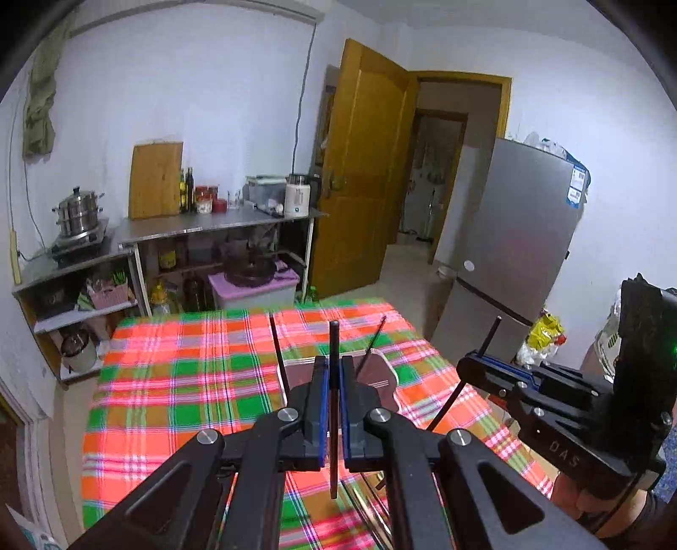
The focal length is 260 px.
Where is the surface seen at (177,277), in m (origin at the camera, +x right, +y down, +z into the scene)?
(-1.013, -0.120, 1.455)

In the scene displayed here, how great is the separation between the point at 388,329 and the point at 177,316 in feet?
1.751

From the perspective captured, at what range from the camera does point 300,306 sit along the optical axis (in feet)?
2.261

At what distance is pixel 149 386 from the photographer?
1.196ft

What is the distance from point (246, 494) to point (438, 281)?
2971mm

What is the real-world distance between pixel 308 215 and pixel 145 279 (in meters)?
1.064

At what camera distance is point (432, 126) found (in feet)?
9.517

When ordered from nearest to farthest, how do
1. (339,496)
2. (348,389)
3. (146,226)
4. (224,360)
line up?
(348,389) → (339,496) → (224,360) → (146,226)

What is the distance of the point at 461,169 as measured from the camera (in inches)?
100.21

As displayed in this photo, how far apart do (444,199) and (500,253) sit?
2153 millimetres

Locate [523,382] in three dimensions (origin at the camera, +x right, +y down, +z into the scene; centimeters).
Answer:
(11.8, 5.4, 12.6)

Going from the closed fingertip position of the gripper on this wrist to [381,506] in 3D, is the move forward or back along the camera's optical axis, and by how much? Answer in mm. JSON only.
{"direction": "forward", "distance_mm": 145}

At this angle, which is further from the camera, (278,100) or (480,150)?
(480,150)

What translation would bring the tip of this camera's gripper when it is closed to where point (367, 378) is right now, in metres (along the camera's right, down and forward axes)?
(0.048, 0.087, 0.239)

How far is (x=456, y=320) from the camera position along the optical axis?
130.4 centimetres

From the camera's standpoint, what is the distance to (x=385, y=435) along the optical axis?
72 mm

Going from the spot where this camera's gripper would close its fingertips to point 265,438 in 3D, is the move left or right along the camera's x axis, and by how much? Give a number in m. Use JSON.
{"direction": "left", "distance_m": 0.021}

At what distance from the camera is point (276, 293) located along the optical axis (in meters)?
1.560

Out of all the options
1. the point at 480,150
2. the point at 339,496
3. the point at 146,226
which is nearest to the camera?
the point at 339,496

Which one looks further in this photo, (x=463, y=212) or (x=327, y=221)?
(x=463, y=212)

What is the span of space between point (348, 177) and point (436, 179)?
2590 mm

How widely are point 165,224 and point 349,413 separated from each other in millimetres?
1393

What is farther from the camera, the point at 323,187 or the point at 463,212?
the point at 463,212

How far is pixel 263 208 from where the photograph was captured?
1.488 metres

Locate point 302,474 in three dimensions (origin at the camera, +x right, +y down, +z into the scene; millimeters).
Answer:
(-47, 257, 310)

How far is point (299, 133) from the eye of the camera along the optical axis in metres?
1.593

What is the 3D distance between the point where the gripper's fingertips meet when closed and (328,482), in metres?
0.290
